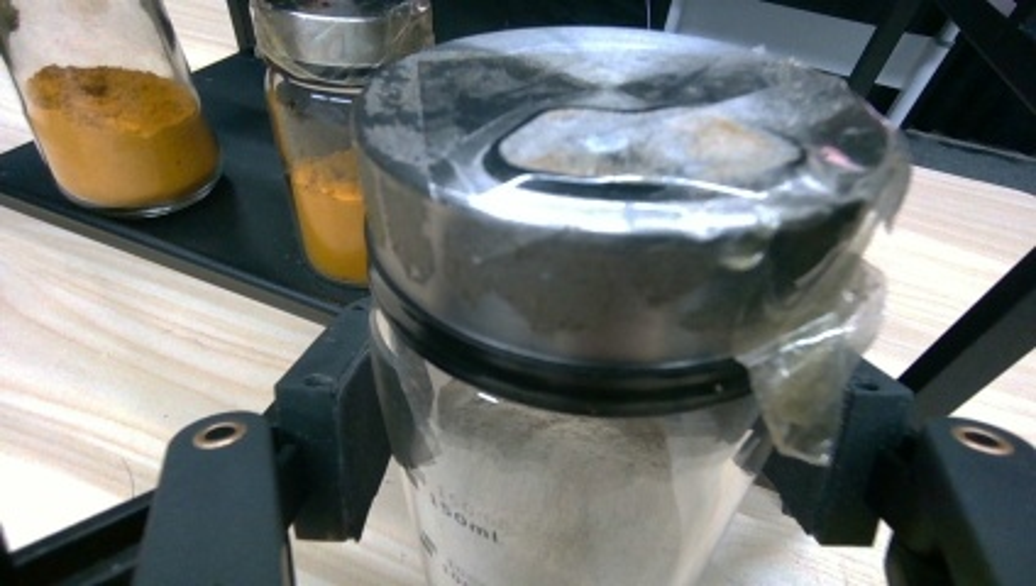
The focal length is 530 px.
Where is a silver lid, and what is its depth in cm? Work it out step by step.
Position in the image: (326, 40)
Endpoints: (257, 41), (431, 41)
Size in pixels = 431 - 257 = 174 px
Real size ≈ 5.3 cm
Distance = focal length · real size / size in pixels = 530 · 5.3 / 174 = 16.1 cm
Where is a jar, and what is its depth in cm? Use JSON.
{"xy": [96, 59], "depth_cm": 19.5}
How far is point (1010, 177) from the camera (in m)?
1.739
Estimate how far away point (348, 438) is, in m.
0.072
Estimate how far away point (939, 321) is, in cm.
26.3
